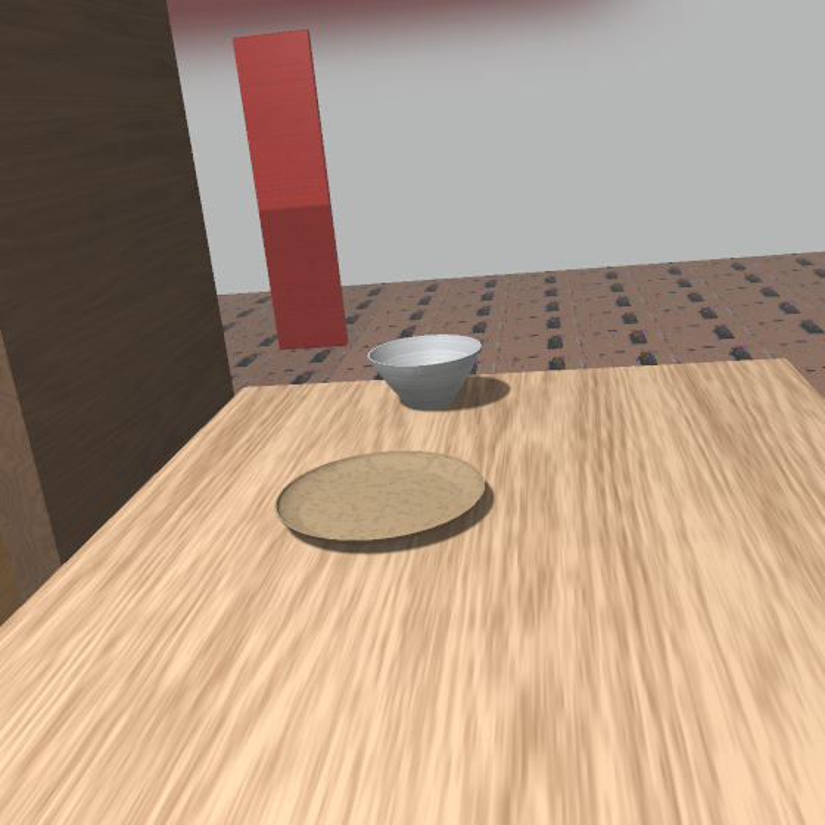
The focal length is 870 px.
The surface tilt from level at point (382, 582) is 0°.
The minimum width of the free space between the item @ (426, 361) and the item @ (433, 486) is 3.8 in.
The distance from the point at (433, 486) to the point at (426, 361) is 8.9 in.
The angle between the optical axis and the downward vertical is 71°.
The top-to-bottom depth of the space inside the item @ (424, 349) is 1.9 in.
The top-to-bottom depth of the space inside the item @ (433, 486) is 0.3 in.
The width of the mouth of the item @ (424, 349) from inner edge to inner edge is 3.8 in.
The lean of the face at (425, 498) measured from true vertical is 90°.
